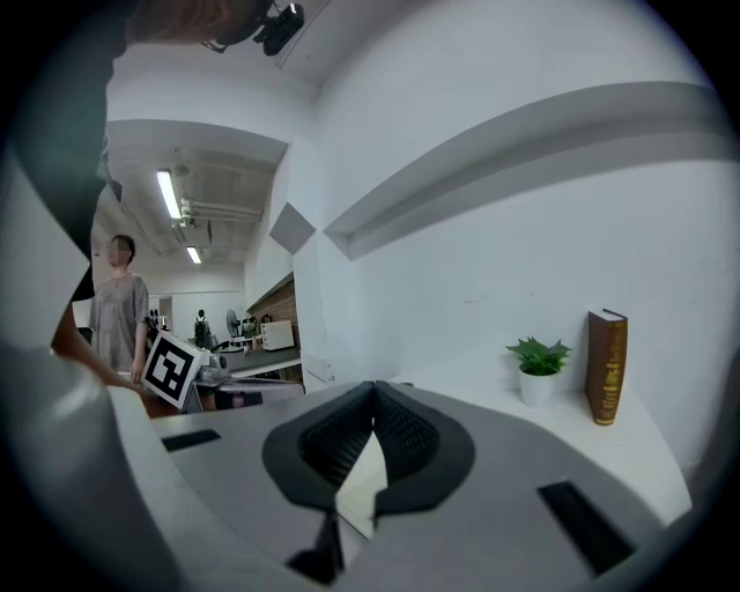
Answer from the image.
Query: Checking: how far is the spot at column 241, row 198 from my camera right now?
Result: roughly 2.32m
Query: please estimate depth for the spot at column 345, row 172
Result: roughly 0.71m
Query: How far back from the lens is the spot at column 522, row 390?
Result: roughly 0.34m
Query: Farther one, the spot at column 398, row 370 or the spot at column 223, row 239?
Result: the spot at column 223, row 239
